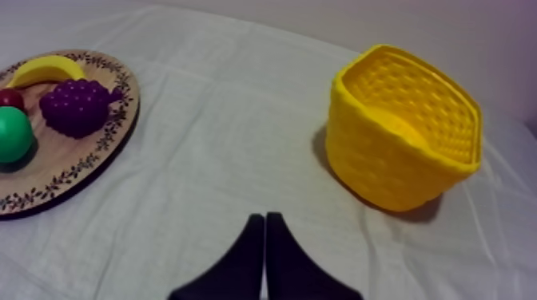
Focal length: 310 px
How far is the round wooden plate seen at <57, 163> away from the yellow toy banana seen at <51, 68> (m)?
0.164
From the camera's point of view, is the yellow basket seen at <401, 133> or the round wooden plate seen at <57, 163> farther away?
yellow basket
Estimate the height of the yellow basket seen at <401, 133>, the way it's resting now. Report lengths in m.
0.104
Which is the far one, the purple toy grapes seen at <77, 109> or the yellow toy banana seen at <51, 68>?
yellow toy banana
